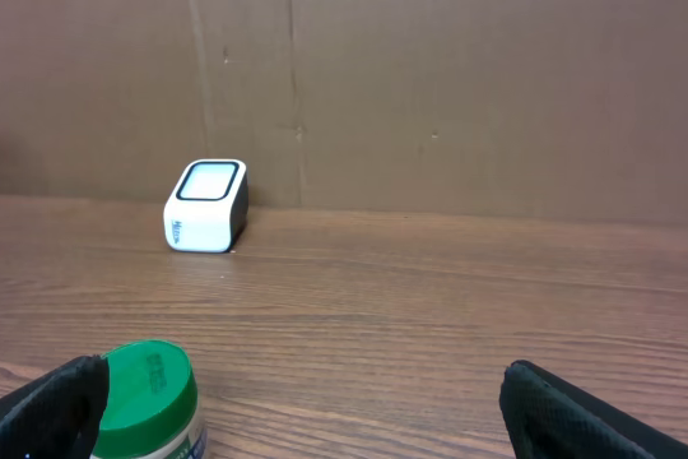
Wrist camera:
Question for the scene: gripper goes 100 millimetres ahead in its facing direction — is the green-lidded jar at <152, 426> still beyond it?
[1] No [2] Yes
1
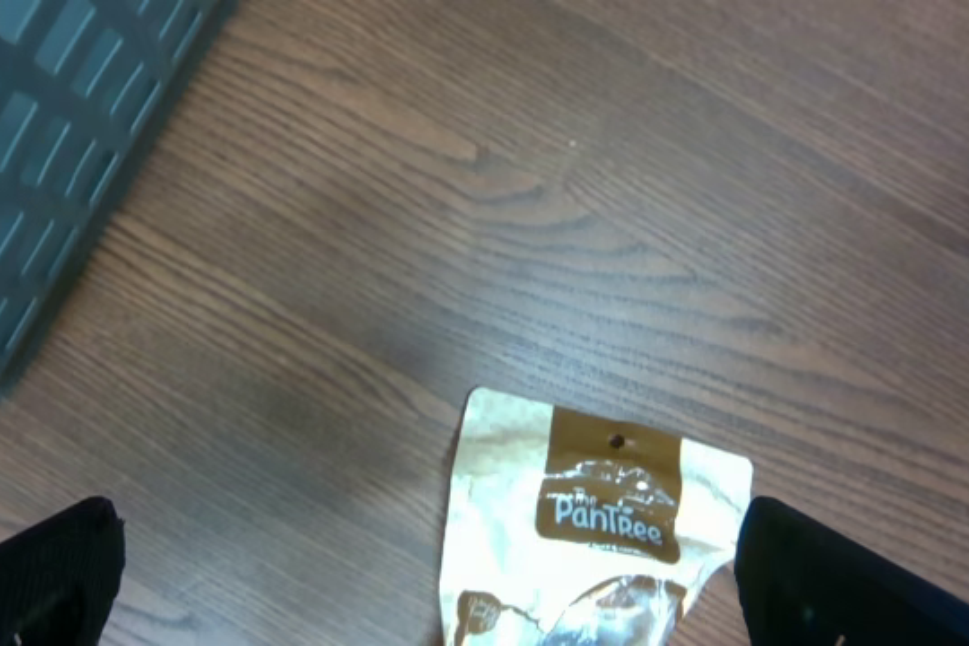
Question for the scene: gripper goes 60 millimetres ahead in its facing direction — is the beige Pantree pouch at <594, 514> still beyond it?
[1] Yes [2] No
1
